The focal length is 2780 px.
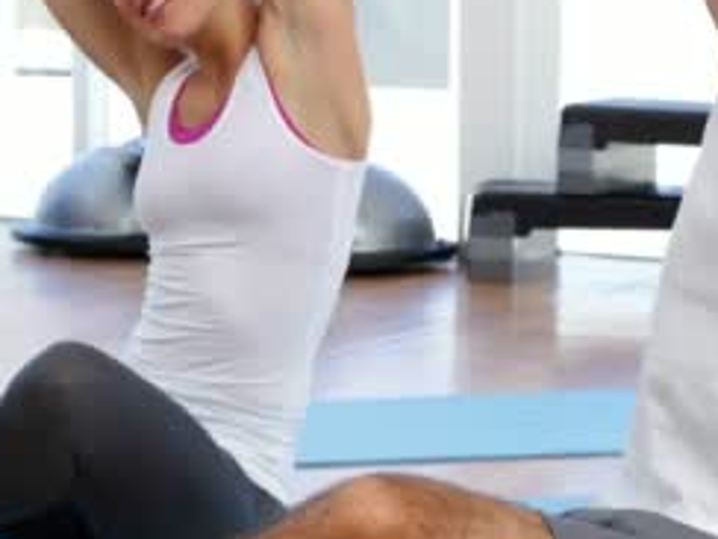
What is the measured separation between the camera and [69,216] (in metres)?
6.96

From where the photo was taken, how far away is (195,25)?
3067mm

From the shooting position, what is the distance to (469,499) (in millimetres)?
2221

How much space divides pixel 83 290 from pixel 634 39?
5.29 feet

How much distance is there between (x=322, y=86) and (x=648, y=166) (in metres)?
3.72

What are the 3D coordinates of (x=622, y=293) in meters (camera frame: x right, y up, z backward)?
(0.61, -0.05, -6.47)

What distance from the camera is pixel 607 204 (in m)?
6.62

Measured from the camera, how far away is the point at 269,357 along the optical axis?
309cm

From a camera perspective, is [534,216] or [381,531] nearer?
[381,531]

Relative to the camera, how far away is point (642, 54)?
23.1ft

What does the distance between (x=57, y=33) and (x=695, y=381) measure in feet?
18.6

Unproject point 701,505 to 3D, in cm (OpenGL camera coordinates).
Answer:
(28, -19, -227)

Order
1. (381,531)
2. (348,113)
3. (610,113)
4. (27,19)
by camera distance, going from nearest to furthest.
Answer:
(381,531), (348,113), (610,113), (27,19)

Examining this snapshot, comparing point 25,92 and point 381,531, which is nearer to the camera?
point 381,531

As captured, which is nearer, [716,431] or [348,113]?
[716,431]

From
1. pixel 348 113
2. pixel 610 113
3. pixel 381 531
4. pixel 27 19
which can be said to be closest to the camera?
pixel 381 531

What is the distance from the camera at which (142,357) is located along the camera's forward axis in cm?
317

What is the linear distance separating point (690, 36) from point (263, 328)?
4.03 meters

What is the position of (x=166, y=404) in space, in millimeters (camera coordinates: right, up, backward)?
(-205, -144, -2957)

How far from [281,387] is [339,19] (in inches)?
16.4

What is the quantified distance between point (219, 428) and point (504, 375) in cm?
221

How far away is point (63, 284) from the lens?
6466mm

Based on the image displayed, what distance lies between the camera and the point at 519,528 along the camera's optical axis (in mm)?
2196
